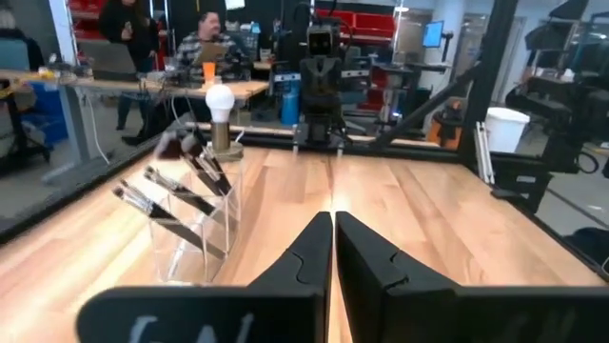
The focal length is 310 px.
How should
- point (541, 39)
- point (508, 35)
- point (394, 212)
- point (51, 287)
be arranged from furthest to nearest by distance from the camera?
1. point (541, 39)
2. point (508, 35)
3. point (394, 212)
4. point (51, 287)

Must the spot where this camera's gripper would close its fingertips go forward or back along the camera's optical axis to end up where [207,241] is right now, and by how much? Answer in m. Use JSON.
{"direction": "forward", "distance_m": 0.272}

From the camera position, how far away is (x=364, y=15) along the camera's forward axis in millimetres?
3737

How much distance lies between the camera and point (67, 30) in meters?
2.24

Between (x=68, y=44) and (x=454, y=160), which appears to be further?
(x=68, y=44)

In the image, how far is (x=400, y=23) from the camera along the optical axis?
12.045 feet

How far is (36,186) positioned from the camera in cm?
213.3

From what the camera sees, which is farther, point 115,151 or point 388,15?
point 388,15

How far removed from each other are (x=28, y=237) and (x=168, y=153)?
20.4cm

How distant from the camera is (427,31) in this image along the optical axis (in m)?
3.63

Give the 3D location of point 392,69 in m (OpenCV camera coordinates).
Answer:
(1.040, -1.280, 3.740)

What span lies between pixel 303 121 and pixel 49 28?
2.56 m

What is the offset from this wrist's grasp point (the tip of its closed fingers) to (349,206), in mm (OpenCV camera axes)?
(60, 33, 400)

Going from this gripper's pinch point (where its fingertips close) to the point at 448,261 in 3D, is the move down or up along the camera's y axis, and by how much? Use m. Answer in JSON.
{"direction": "down", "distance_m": 0.092}

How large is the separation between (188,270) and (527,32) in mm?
4752

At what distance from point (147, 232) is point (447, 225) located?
432 mm

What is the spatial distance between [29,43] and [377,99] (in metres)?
3.49

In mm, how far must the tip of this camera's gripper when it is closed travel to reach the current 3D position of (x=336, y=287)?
249

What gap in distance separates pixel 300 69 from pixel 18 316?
1.606ft

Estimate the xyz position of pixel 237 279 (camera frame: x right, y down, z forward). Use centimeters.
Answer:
(-7.6, 11.4, 33.4)

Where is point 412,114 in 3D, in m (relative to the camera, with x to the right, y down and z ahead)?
(0.247, -0.140, 0.722)

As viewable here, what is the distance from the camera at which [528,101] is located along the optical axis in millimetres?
873

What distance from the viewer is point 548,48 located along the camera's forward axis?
3.59m

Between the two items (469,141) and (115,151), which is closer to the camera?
(469,141)

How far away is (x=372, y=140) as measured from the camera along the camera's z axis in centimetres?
75.6

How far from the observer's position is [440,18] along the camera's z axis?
3610 mm

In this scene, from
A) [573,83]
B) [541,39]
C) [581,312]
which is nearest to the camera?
[581,312]
